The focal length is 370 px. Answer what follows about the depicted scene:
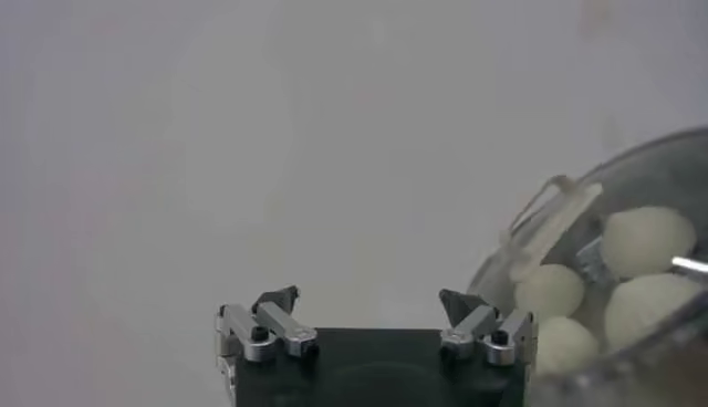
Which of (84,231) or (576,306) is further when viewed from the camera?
(84,231)

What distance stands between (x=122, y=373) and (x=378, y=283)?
1.621ft

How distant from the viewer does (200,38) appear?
663 mm

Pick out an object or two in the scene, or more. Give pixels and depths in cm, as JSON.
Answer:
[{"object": "covered baozi", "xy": [647, 242], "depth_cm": 35.8}]

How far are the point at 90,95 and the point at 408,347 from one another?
0.764m

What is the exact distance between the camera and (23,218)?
25.99 inches

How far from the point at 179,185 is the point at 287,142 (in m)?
0.213

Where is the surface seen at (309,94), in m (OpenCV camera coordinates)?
(-0.086, -0.203, 0.671)

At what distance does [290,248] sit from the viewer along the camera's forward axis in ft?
2.201

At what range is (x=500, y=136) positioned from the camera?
2.227 ft

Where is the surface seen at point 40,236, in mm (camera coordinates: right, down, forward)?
(-578, 57, 660)

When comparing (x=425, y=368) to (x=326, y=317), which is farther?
(x=326, y=317)

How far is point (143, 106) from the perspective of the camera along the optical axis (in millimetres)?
666

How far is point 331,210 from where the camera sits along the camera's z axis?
26.56 inches

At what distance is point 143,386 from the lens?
25.75 inches

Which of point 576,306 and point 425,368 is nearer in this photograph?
point 425,368

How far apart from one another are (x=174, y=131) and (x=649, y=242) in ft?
2.366

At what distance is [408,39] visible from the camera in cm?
66.6
